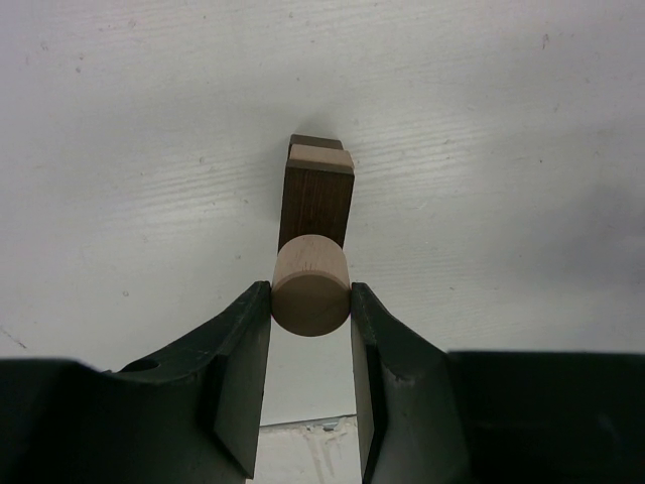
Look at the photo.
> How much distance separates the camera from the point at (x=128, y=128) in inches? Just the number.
8.9
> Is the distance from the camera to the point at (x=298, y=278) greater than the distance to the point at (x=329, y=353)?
no
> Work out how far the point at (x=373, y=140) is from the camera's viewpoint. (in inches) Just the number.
9.3
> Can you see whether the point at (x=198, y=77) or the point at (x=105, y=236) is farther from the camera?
point at (x=105, y=236)
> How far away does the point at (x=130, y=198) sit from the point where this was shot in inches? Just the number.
9.6
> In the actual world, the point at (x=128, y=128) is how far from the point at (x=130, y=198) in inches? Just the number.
1.7
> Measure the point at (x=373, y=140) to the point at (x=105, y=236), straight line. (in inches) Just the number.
7.2
